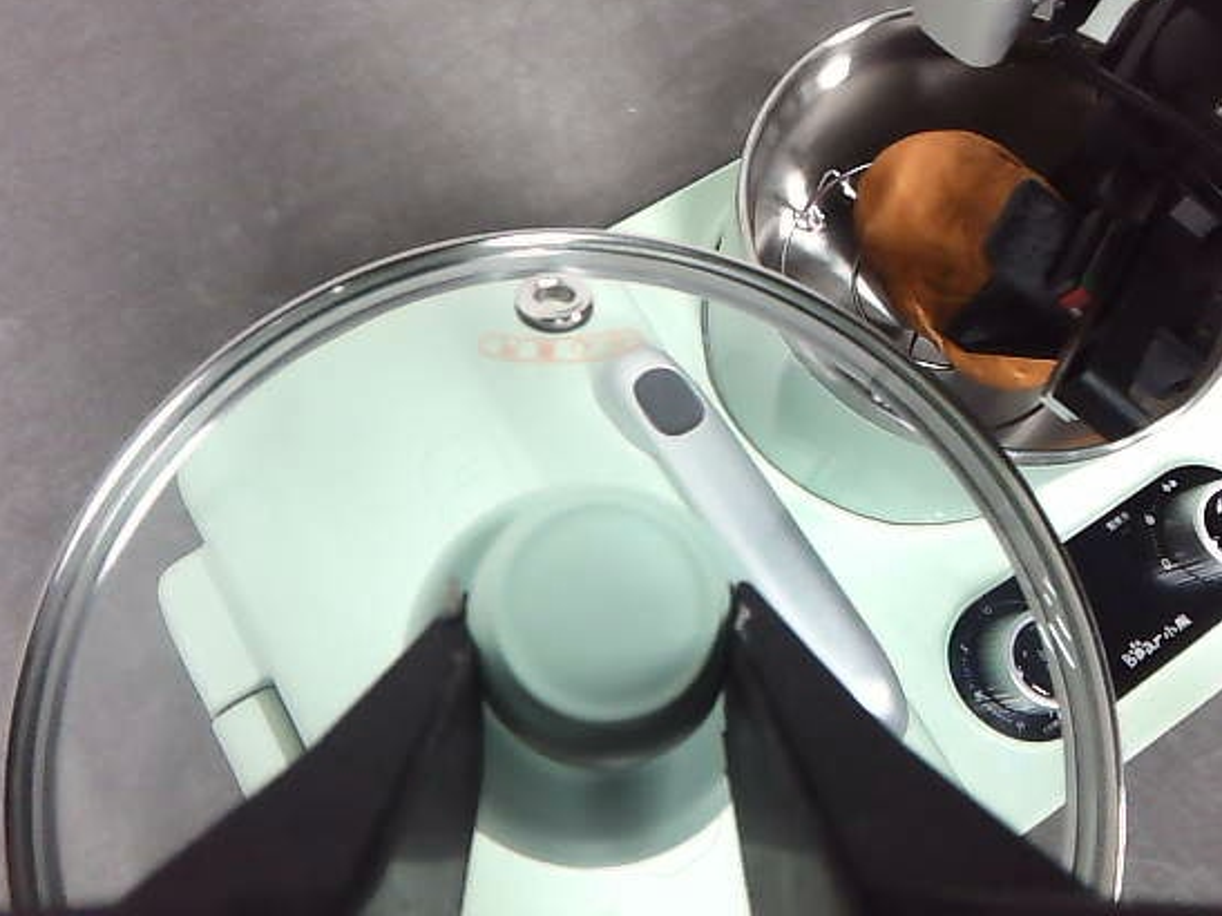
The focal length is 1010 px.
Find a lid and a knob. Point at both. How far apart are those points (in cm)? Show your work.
Lid: at (483, 425), depth ≈ 33.4 cm
Knob: at (1218, 526), depth ≈ 35.0 cm
Offset across the image ≈ 25.3 cm
Depth offset = 35.0 − 33.4 = 1.6 cm
Distance = √(offset across the image² + depth offset²) = √(25.3² + 1.6²) = 25.4 cm
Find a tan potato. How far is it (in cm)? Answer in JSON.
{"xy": [934, 191], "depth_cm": 32.6}
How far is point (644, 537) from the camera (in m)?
0.112
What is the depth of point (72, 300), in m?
0.438
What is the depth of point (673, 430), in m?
0.299
